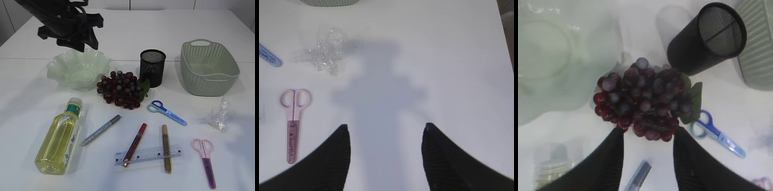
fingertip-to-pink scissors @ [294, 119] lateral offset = 6 inches left
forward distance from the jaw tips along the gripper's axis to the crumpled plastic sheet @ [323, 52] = 11 inches
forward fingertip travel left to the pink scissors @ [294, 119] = 7 inches
